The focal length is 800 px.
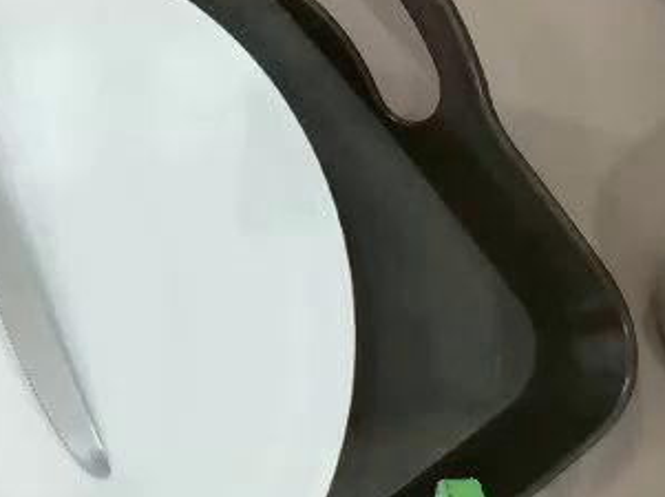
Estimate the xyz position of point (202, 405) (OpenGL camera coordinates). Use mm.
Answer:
(-36, -44, -219)

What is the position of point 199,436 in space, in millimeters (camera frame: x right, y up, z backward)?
(-36, -53, -218)

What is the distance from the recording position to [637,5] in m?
0.263

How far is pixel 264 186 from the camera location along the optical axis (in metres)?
0.224

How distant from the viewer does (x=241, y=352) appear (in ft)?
0.721

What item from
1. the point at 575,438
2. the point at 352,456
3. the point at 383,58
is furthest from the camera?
the point at 383,58

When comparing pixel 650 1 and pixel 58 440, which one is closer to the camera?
pixel 58 440

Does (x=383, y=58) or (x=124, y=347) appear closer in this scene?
(x=124, y=347)

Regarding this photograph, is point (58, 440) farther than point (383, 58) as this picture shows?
No

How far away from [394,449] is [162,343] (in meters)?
0.076

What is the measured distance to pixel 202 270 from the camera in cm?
22.3

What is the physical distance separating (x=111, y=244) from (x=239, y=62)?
6.4 cm

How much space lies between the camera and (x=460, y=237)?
0.245m

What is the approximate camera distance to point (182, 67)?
8.98 inches

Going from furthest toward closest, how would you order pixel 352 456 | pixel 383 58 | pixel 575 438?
1. pixel 383 58
2. pixel 352 456
3. pixel 575 438

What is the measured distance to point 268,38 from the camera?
252 millimetres

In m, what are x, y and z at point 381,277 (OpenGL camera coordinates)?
(0.015, -0.009, -0.243)

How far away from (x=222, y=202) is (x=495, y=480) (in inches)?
4.34

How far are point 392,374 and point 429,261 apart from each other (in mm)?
36

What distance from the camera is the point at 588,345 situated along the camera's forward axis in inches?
8.87

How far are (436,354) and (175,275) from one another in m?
0.081

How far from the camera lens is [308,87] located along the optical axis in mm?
250

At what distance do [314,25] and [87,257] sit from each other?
0.339 feet
